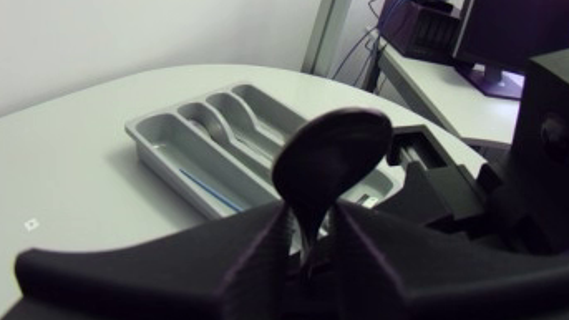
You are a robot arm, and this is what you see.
What's the camera's distance to the bowl at (329, 160)?
9.0 centimeters

Which is the more distant of the point at (146, 72) and the point at (22, 223)?
the point at (146, 72)

Camera distance of the point at (498, 121)?
102.5 centimeters

Find the depth of the point at (432, 70).
124.5 centimeters

between the point at (407, 150) and the point at (530, 14) which is further from camera
the point at (530, 14)

How far are the point at (22, 223) and the bowl at (329, 160) from each other?
48.4 centimeters

What's the depth to the point at (266, 105)?
71.3 centimeters

